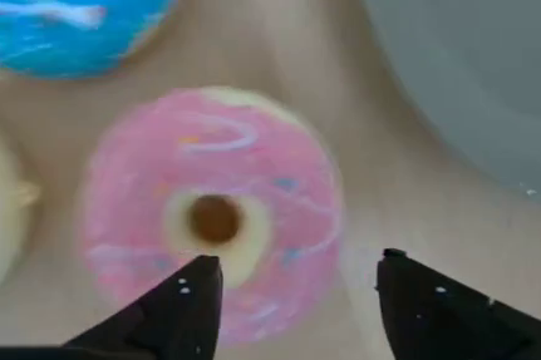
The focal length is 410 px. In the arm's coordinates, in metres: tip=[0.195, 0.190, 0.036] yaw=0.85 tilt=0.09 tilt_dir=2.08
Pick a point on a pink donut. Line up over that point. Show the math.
Pink donut: at (215, 223)
Spot straight below the gripper: (285, 211)
Error right in the picture ≈ -0.026 m
Error up in the picture ≈ -0.003 m
Picture right, in the arm's axes = (cos(yaw), sin(yaw)) = (cos(0.85), sin(0.85)) = (0.660, 0.751)
Picture up, in the arm's axes = (-sin(yaw), cos(yaw)) = (-0.751, 0.660)
Move = error right × picture right + error up × picture up = -0.026 × (0.660, 0.751) + (-0.003) × (-0.751, 0.660) = (-0.015, -0.022) m
Target = tip + move = (0.195, 0.190) + (-0.015, -0.022) = (0.180, 0.168) m
Length of the move = √((-0.015)² + (-0.022)²) = 0.027 m
Lined up already (within 0.02 m)? 0.027 ≥ 0.02, so no
